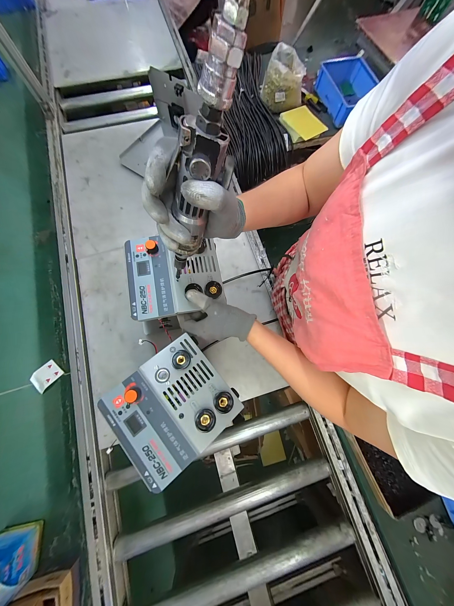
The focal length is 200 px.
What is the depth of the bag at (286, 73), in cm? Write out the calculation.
Endpoints: (285, 43), (275, 113)
Physical size ≈ 30.1 cm
Apparent size = √((285 - 275)² + (113 - 43)²) = 71 px
Depth = focal length × physical size / apparent size = 200 × 30.1 / 71 = 84.8 cm
